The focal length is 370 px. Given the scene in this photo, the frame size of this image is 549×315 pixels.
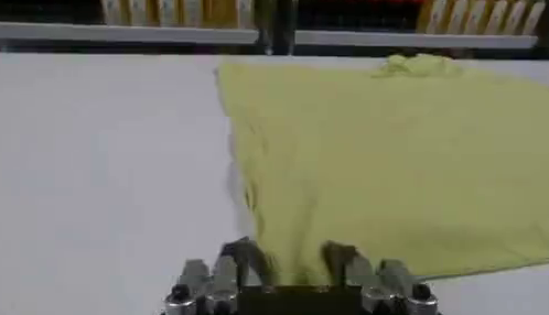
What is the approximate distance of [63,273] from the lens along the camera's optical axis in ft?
0.595

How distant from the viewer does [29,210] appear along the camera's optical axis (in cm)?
21.6

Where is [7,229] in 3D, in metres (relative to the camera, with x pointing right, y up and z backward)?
(-0.152, -0.041, -0.202)

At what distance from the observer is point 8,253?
188 millimetres

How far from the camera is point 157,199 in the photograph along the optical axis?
24.0 cm

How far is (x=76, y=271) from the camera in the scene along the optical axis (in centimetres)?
18.3

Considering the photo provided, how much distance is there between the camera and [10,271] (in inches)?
7.05

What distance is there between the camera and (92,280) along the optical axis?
0.182m

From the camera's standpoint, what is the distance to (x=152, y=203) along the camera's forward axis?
23.8cm

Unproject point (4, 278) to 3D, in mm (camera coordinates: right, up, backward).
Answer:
(-134, -60, -176)

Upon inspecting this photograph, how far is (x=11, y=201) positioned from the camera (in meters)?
0.223
